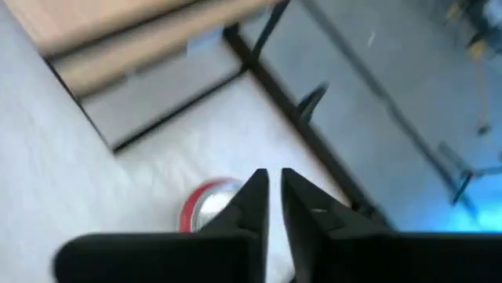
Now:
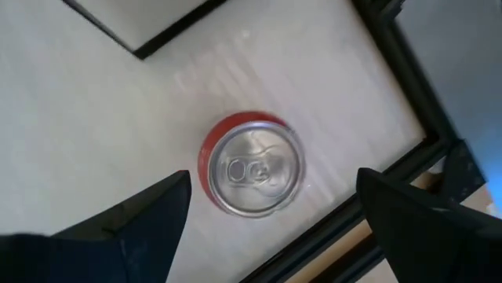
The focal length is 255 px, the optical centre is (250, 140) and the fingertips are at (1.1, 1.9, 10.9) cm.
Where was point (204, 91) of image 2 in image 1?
[168, 177]
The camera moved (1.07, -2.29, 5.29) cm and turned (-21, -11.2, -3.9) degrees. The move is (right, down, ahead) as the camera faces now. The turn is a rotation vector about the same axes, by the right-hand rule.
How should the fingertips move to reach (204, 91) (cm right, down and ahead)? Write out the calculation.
In image 1: (168, 177)
Lens distortion: small
With the camera's turn undone = (168, 177) rotated by (21, 11.2, 3.9) degrees = (221, 79)
Disparity in x = 221 - 204 = 17 px
Pixels from centre = 221 - 250 = -29 px
Depth = (focal length * move right - pixels from centre * move ahead) / disparity = (255 * 1.07 - (-29) * 5.29) / 17 = (272.85 - (-153.41)) / 17 = 426.26 / 17 = 25.1 cm
Right of the camera = (x - centre x) * depth / focal length = (204 - 250) * 25.1 / 255 = -4.5 cm
Down from the camera = (y - centre y) * depth / focal length = (91 - 140) * 25.1 / 255 = -4.8 cm
Offset = (right, down, depth) - fingertips = (-4.5, -4.8, 25.1) - (1.1, 1.9, 10.9) = (-5.6, -6.7, 14.2) cm
Between the fingers? no
